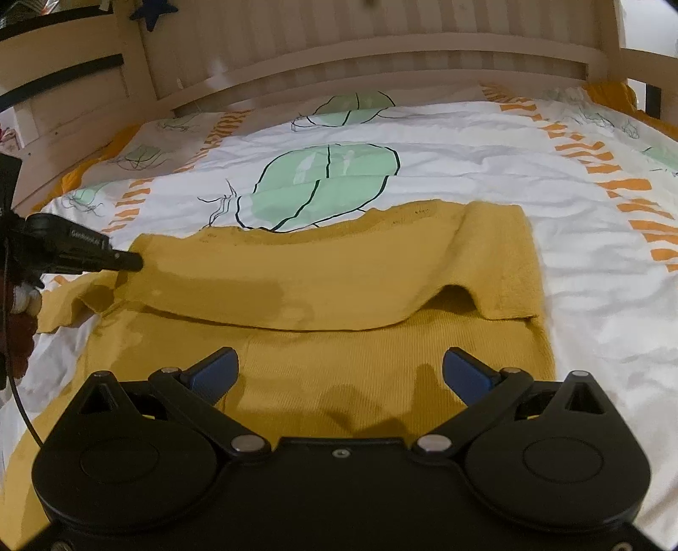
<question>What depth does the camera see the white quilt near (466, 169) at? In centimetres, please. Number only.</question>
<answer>34.3</answer>
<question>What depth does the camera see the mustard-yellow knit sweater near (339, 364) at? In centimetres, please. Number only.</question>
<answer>17.5</answer>
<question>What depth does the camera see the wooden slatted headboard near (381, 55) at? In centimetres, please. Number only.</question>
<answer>85.4</answer>
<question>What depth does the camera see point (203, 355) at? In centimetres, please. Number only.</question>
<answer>20.3</answer>
